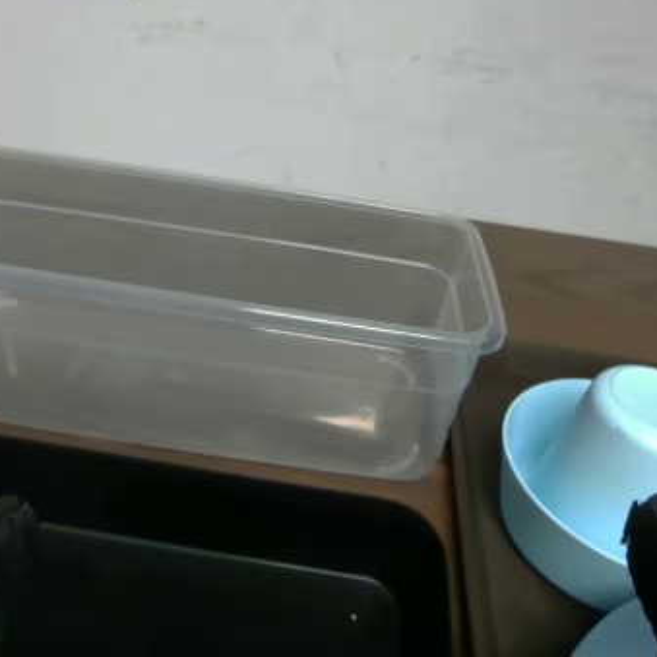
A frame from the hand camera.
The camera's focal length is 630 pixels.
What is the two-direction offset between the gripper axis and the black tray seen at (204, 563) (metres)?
In gripper coordinates, pointing the fingers straight at the black tray seen at (204, 563) calls for a shift of 0.054 m to the left and 0.144 m down.
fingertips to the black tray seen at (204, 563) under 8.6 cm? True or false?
False
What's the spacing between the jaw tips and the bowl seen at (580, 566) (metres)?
The separation between the fingertips and the bowl seen at (580, 566) measures 0.206 m.
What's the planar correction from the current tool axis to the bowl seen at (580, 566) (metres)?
Aligning the claw with the bowl seen at (580, 566) in the tool frame takes 0.103 m to the right and 0.137 m down.
